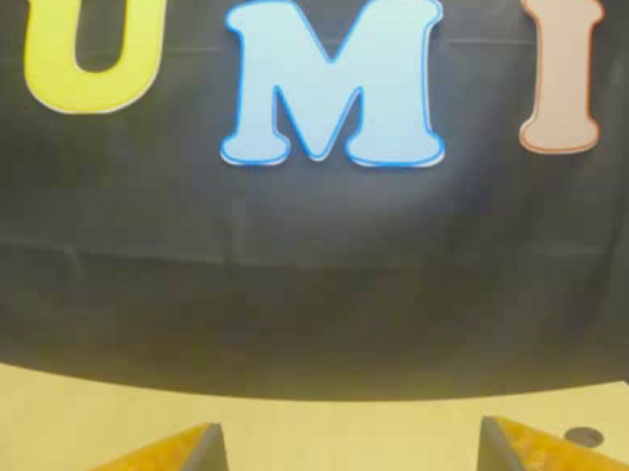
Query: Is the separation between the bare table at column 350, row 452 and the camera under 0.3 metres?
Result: no
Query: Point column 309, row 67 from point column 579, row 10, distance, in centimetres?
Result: 47.9 centimetres
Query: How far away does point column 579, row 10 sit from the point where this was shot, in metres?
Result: Looks like 0.722 metres.
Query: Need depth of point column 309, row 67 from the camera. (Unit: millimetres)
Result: It's 764 millimetres away.
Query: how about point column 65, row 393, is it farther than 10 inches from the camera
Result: yes
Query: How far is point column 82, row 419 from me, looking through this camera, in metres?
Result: Somewhere near 0.573 metres.
